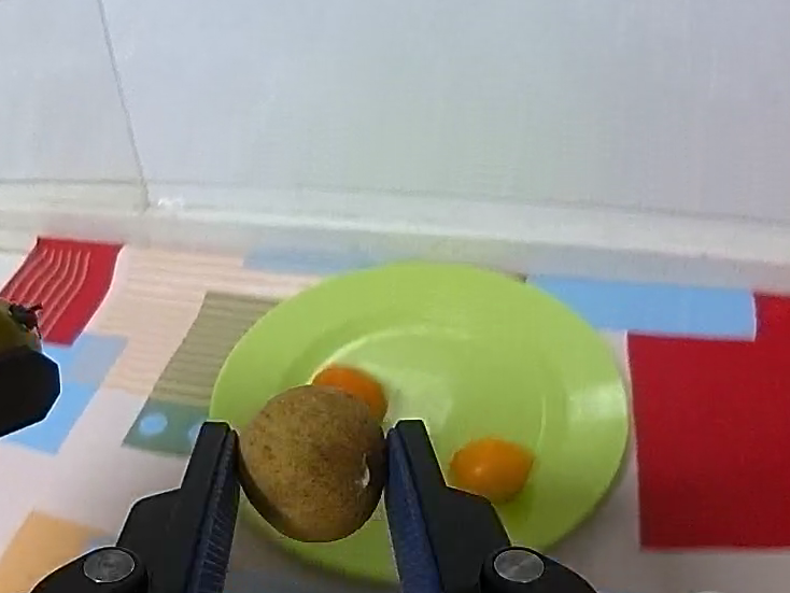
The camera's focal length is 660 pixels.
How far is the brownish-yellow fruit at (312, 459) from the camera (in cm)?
11.4
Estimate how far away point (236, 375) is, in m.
0.36
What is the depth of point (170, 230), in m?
0.47
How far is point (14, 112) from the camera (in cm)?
46.7
